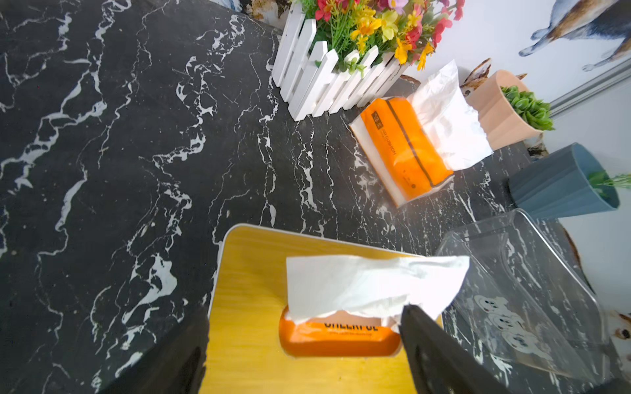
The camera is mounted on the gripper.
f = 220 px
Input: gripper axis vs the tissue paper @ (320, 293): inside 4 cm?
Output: Yes
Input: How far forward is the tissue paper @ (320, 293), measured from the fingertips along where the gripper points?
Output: Approx. 3.0 cm
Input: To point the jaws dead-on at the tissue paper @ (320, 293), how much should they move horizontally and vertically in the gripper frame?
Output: 0.7 cm right and 2.2 cm down
